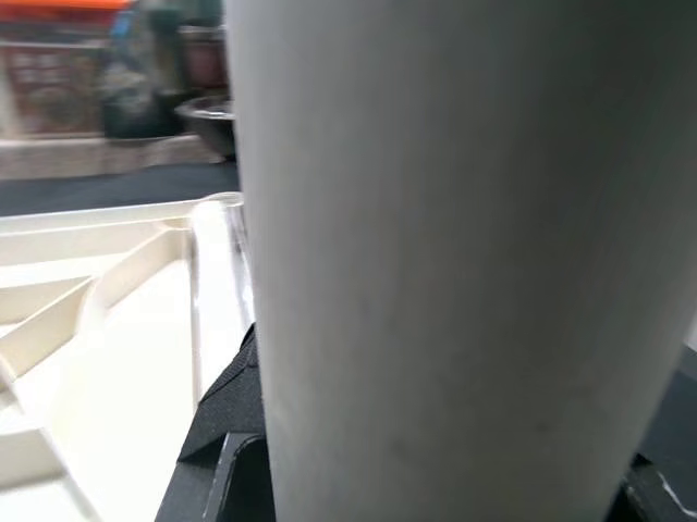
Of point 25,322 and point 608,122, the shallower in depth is point 608,122.
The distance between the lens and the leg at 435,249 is 1.8 in.
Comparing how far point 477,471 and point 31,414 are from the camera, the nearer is point 477,471.
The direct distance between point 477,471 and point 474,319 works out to 0.9 in.
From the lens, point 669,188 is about 1.8 in away.
